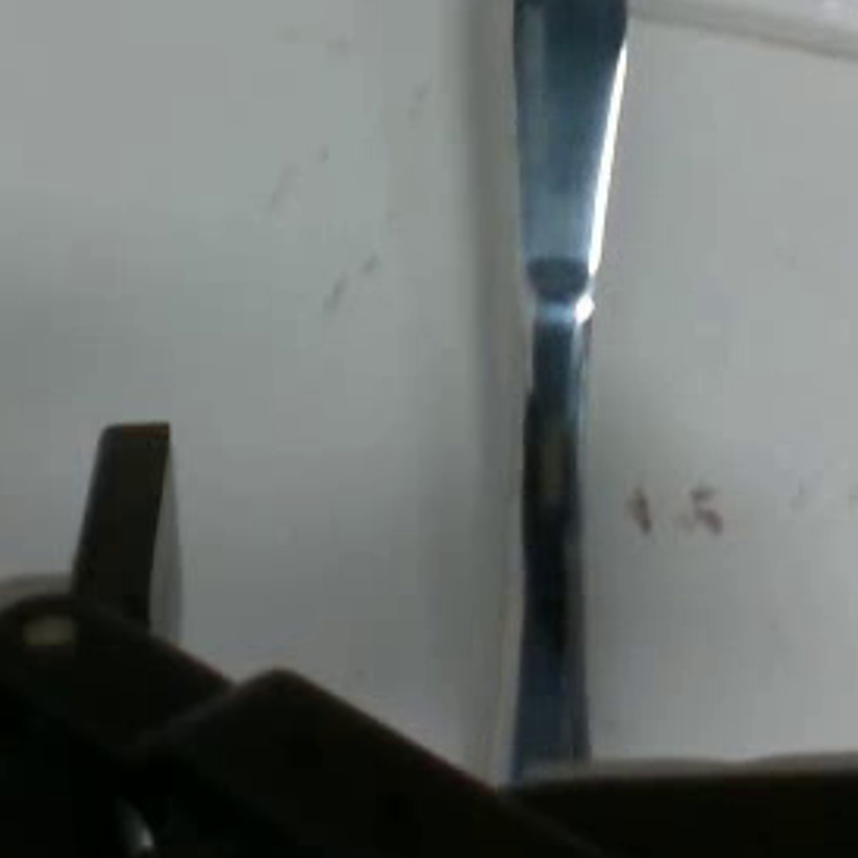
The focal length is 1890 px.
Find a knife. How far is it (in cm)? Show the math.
Pixel: (568, 32)
Edges: (517, 153), (611, 153)
Size in pixels = 611 − 517 = 94 px
True size ≈ 1.4 cm
Distance from the camera = focal length × true size ÷ size in pixels = 1890 × 1.4 ÷ 94 = 28.1 cm
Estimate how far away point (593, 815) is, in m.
0.112
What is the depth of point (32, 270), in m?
0.309
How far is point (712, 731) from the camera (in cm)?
28.4
